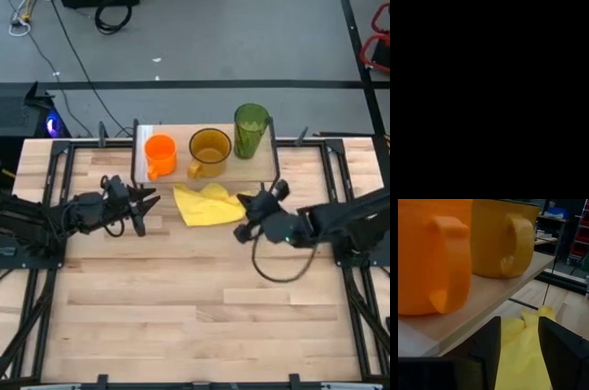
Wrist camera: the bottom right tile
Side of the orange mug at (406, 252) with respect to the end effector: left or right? left
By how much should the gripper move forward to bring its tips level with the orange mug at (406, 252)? roughly 1.6 centimeters
